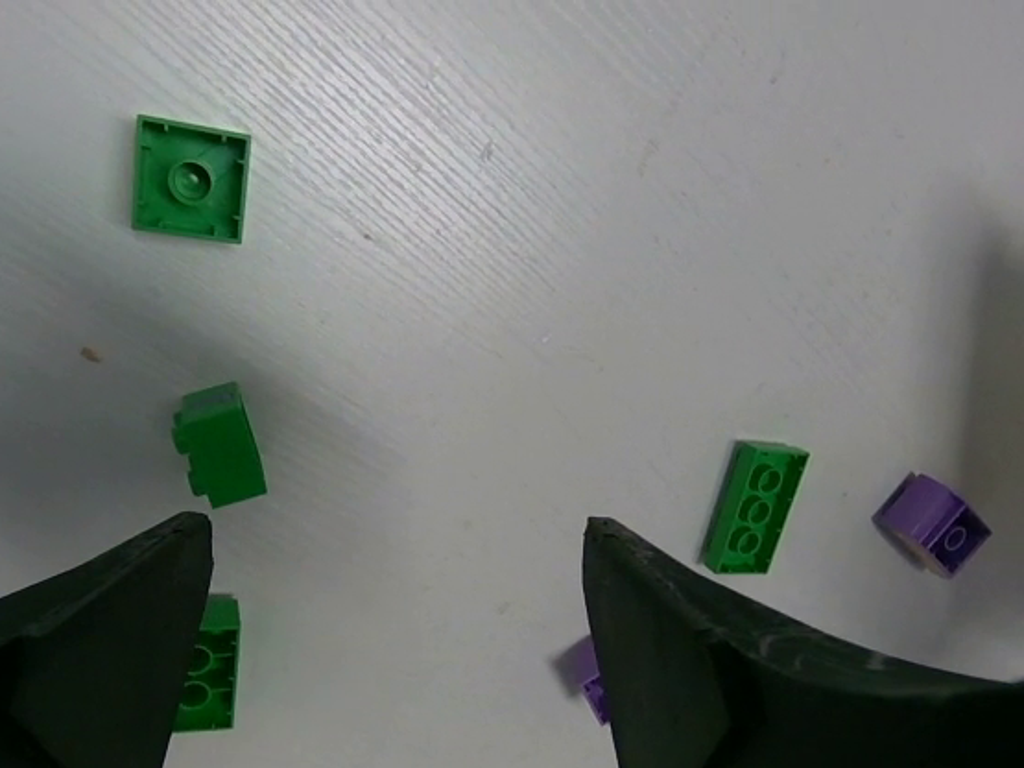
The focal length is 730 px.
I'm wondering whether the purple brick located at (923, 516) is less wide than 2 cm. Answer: No
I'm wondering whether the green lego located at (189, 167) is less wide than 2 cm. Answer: No
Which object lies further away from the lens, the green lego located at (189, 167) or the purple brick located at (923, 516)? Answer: The purple brick
